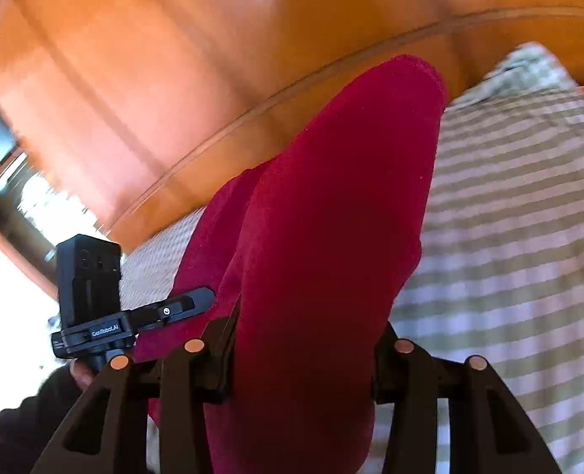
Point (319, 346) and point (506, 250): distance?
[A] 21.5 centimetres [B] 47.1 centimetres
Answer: A
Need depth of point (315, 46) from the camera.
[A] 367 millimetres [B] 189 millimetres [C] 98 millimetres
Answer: A
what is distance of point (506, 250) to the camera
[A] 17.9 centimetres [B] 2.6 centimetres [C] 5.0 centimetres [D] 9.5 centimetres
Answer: A
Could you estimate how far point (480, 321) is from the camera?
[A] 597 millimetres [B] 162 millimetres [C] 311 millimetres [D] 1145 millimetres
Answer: B
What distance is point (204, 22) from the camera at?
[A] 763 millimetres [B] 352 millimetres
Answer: B
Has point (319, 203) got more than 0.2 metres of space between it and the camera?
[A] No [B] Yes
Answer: A
